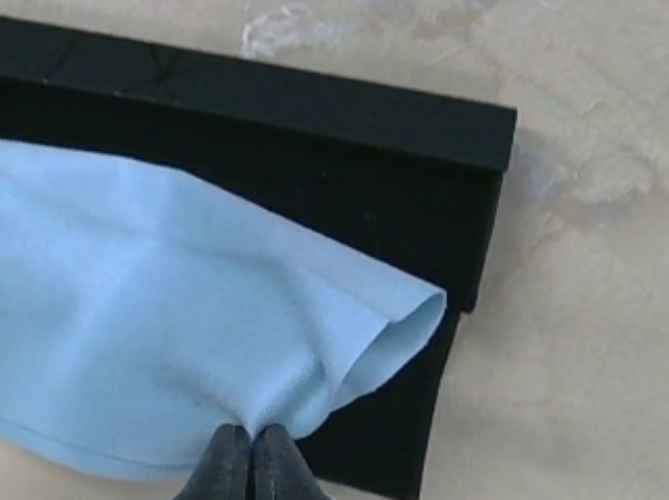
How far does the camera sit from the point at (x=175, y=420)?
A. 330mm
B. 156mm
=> B
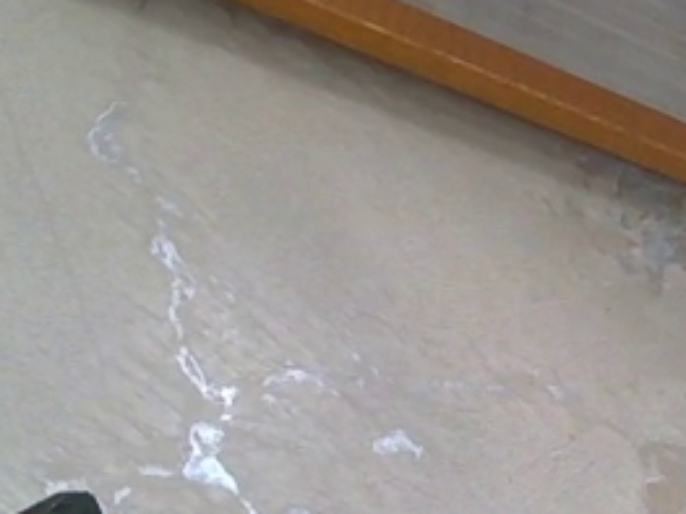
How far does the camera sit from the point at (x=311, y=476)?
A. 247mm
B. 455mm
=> A
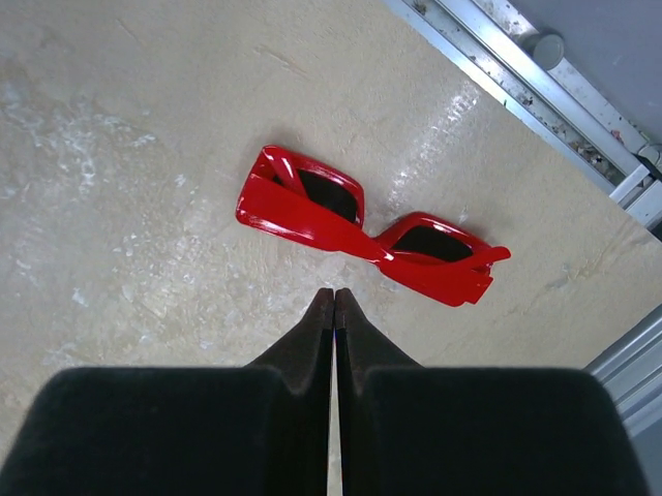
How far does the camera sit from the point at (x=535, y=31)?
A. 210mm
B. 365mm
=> A
